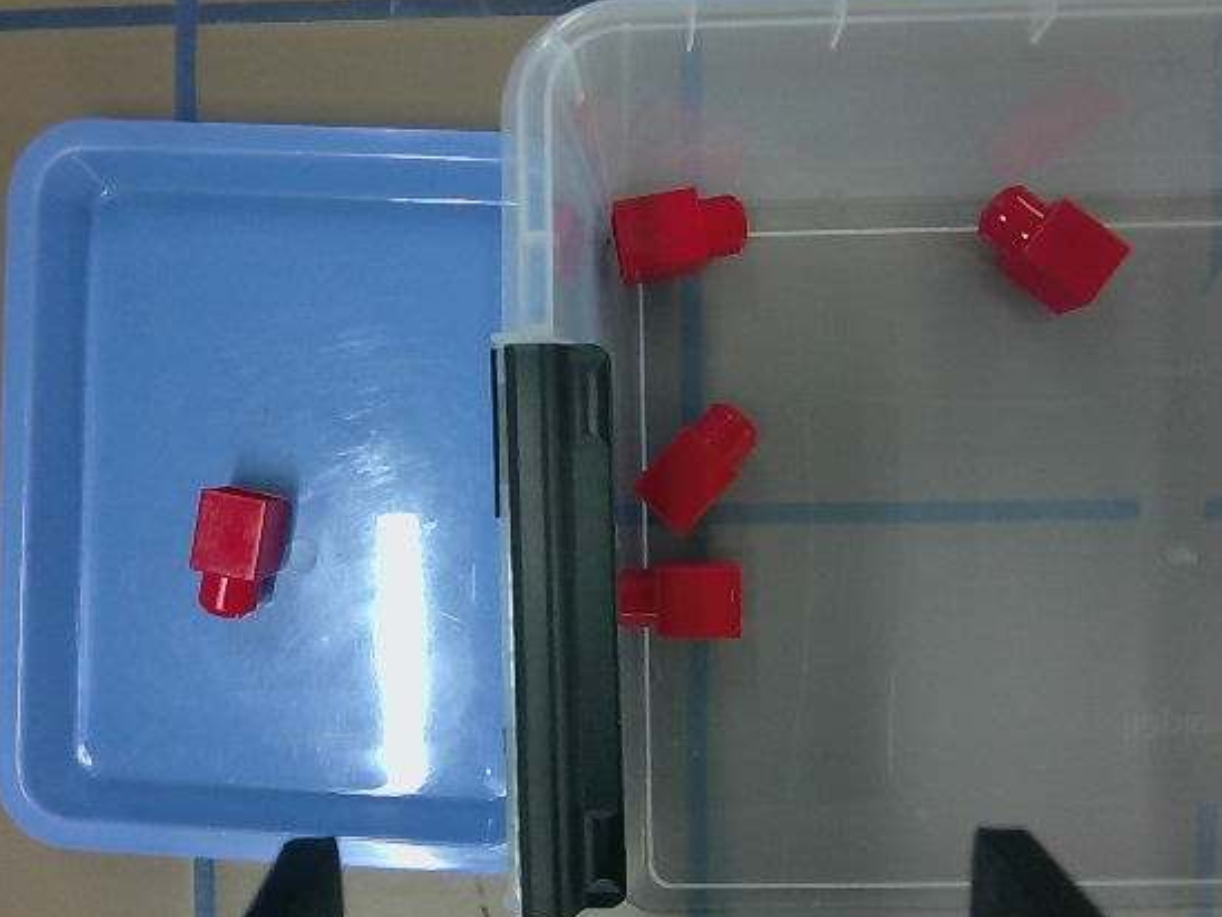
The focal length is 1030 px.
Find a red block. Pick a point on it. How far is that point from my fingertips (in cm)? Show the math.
Where the fingertips would meet: at (650, 854), depth: about 16.0 cm
Red block: at (239, 541), depth: about 46.0 cm
Forward = object depth - fingertip depth = 46.0 - 16.0 = 30.0 cm
Right of the fingertips: about -15.9 cm
Down from the fingertips: about -3.2 cm
Straight-line distance = sqrt(forward^2 + right^2 + down^2) = sqrt(30.0^2 + (-15.9)^2 + (-3.2)^2) = 34.1 cm
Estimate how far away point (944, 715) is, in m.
0.479
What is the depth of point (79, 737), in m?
0.496
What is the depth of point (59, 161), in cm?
46.4
